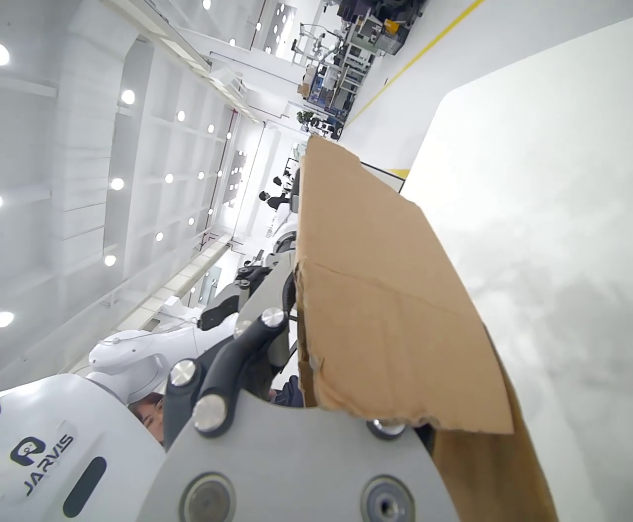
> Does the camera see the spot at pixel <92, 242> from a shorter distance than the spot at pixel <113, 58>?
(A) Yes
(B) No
B
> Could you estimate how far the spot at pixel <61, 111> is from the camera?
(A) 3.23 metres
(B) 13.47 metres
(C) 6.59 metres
A
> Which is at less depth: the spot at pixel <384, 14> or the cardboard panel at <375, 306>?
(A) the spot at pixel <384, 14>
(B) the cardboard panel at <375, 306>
B
